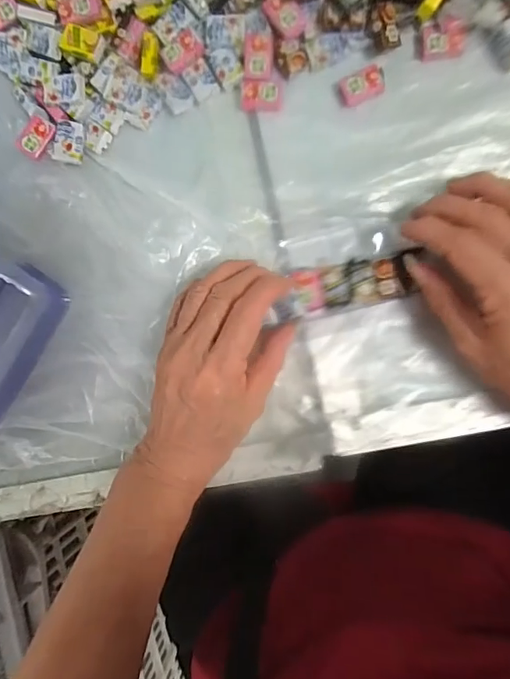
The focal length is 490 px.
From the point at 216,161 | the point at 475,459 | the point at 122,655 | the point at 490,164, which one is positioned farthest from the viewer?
the point at 475,459

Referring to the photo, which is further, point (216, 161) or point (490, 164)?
point (216, 161)

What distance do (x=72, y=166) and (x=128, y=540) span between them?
24.7 centimetres

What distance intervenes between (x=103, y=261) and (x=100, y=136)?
0.281 ft

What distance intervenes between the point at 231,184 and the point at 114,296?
109mm

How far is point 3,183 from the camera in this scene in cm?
34.5

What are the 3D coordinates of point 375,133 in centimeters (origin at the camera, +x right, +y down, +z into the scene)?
(7.6, -13.1, 31.1)

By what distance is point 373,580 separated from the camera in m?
0.327

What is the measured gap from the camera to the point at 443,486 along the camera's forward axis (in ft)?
1.354

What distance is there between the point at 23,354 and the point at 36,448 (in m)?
0.072

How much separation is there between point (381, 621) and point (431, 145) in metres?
0.293

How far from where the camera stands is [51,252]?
1.095ft

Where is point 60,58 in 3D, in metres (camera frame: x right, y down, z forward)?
(-0.129, -0.186, 0.325)

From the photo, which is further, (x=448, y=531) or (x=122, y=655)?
(x=448, y=531)

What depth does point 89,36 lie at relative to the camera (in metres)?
0.315

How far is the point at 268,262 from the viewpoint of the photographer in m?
0.326

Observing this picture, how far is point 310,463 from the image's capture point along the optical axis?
32.2cm

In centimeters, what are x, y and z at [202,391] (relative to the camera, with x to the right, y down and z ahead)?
(-2.9, 2.8, 26.7)

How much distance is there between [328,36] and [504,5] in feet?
0.328

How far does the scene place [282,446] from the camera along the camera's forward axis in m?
0.327

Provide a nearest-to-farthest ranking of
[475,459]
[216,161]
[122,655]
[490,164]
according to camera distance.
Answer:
[122,655] < [490,164] < [216,161] < [475,459]

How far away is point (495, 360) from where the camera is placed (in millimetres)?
258
